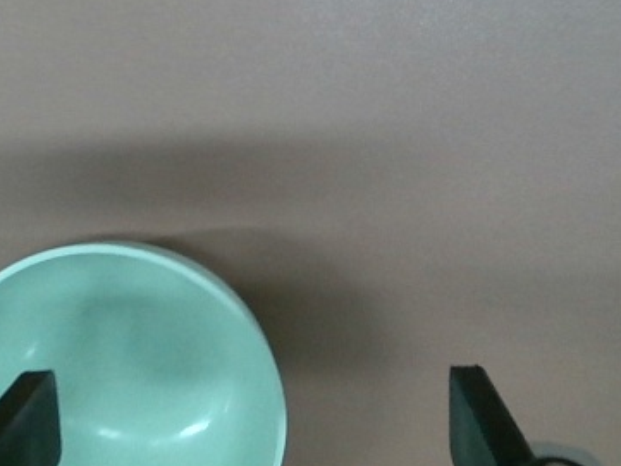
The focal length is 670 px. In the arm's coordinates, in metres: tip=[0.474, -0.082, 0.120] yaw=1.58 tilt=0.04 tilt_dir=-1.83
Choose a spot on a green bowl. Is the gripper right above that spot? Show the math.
Green bowl: at (171, 398)
Spot straight below the gripper: (284, 244)
Offset right in the picture ~ -0.051 m
Offset up in the picture ~ -0.069 m
Picture right, in the arm's axes = (cos(yaw), sin(yaw)) = (cos(1.58), sin(1.58)) = (-0.009, 1.000)
Picture up, in the arm's axes = (-sin(yaw), cos(yaw)) = (-1.000, -0.009)
Move = offset right * picture right + offset up * picture up = -0.051 * (-0.009, 1.000) + (-0.069) * (-1.000, -0.009) = (0.069, -0.050) m
Goal = tip + move = (0.474, -0.082) + (0.069, -0.050) = (0.543, -0.132) m
Length of the move = sqrt(0.069**2 + (-0.050)**2) = 0.085 m
Lined up (within 0.02 m)? 0.085 >= 0.02, so no
